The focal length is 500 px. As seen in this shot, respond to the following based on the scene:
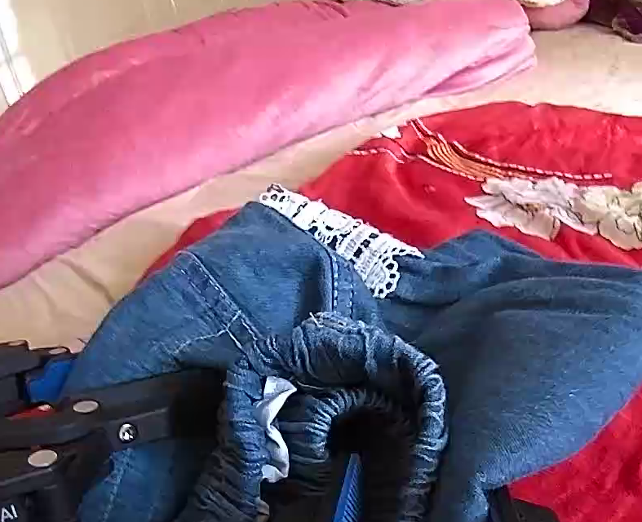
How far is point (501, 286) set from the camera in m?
0.155

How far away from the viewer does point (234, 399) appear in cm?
11.8

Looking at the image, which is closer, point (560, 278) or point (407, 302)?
point (560, 278)

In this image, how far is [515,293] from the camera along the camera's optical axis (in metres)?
0.147

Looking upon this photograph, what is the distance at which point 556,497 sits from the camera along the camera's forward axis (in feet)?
0.533

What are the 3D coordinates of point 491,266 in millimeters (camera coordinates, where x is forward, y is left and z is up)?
(169, -59, -1)

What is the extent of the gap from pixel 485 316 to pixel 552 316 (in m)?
0.021

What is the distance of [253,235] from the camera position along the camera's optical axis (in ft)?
0.596

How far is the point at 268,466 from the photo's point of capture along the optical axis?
0.380 ft

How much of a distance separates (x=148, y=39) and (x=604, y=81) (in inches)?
30.67

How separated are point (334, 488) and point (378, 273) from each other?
86mm

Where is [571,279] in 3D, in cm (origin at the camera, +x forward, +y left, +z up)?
(14.0, -7.6, -0.4)

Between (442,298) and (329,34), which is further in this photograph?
(329,34)

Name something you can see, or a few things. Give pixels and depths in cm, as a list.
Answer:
- gathered waistband (409, 395): 11.0 cm
- pants (491, 347): 12.8 cm

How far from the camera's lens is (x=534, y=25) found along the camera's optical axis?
3.746ft

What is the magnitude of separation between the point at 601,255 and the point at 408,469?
0.234 m

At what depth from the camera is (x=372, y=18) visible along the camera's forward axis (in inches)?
29.07

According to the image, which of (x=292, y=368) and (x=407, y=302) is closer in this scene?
(x=292, y=368)
